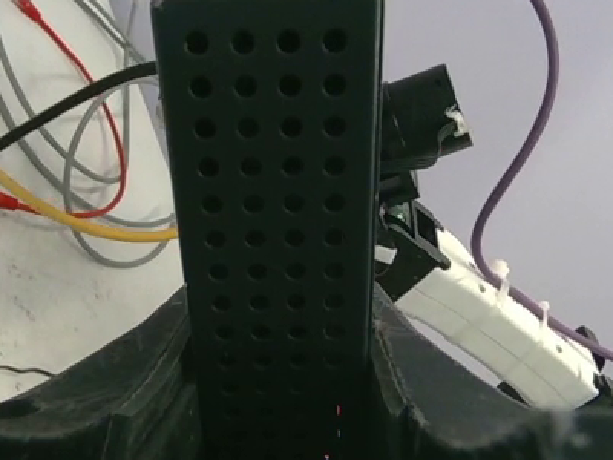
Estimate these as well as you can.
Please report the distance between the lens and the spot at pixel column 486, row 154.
878 millimetres

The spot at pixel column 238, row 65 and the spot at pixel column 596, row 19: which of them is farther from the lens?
the spot at pixel column 596, row 19

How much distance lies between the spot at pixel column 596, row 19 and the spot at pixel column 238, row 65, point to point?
894 millimetres

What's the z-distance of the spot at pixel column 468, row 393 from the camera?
81 millimetres

